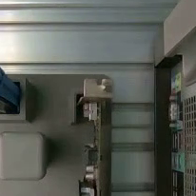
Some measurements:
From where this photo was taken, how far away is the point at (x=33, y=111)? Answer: 0.365 metres
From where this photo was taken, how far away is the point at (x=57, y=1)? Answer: 0.387 metres
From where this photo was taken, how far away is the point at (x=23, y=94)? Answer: 0.328 metres
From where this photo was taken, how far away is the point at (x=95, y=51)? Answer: 0.383 metres
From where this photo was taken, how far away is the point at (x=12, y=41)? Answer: 0.380 metres
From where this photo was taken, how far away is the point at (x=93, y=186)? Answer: 0.289 metres
